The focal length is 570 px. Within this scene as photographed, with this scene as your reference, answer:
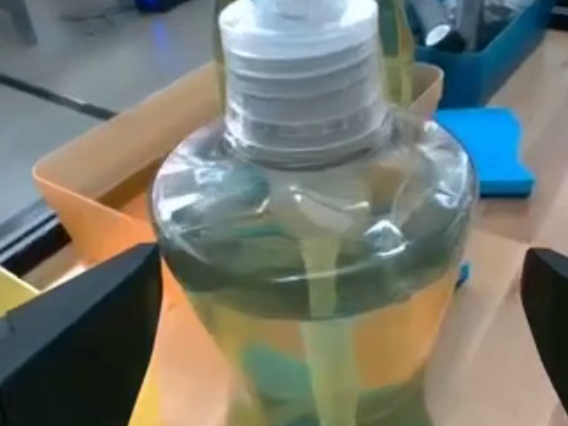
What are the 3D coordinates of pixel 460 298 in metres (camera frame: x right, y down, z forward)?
(0.107, 0.052, 0.345)

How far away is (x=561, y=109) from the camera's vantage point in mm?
524

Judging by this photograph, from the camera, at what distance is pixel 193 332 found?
1.154 feet

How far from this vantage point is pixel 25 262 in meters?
0.398

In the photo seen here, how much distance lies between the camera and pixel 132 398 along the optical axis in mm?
96

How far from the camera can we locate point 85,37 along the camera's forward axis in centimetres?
330.8

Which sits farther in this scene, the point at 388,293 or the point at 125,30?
the point at 125,30

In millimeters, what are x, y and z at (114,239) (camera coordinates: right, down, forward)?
(-104, 16, 355)

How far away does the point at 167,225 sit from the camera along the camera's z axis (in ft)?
0.334

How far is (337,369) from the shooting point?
0.338 feet

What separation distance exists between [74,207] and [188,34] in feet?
9.887

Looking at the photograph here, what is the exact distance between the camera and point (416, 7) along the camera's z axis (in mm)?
569

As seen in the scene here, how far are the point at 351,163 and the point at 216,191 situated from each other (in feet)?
0.079

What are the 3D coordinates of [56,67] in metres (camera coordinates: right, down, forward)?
(-1.195, -0.769, 2.981)

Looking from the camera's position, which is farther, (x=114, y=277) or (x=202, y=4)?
(x=202, y=4)

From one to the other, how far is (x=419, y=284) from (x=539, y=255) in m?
0.023

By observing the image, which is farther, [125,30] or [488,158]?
[125,30]

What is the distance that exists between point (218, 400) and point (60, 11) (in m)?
4.003

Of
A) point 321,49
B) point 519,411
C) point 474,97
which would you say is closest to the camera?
point 321,49

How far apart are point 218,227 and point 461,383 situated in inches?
9.56

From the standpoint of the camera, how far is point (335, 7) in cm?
8.4

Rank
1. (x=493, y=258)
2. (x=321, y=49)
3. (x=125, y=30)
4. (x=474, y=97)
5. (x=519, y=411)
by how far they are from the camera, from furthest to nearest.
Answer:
(x=125, y=30), (x=474, y=97), (x=493, y=258), (x=519, y=411), (x=321, y=49)

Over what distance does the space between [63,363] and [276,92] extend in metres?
0.048
